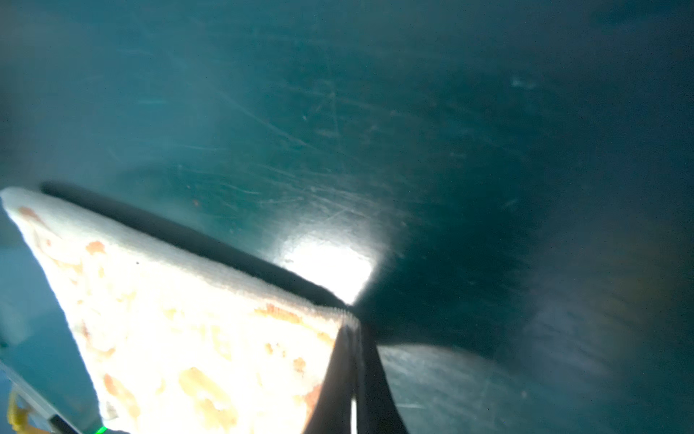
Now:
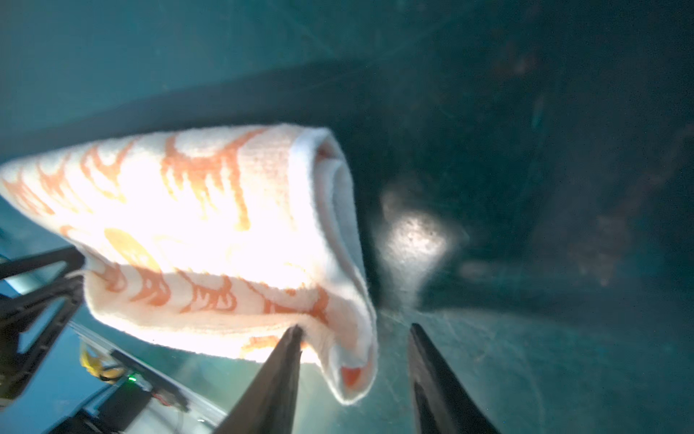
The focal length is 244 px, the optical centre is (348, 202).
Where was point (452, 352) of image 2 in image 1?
out of view
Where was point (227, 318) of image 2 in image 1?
out of view
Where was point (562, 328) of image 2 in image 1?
out of view
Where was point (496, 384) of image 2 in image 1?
out of view
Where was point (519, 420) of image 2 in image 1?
out of view
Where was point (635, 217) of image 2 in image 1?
out of view
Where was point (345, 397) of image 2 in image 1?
out of view
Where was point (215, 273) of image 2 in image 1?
out of view
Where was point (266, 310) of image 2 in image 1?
out of view
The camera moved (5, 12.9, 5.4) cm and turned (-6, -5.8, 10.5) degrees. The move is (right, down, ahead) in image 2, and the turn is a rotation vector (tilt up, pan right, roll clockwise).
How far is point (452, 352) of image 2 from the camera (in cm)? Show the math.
In image 1: out of view, so can't triangulate
Depth: about 10.4 cm
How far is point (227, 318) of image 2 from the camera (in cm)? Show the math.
In image 1: out of view, so can't triangulate
Depth: about 11.9 cm
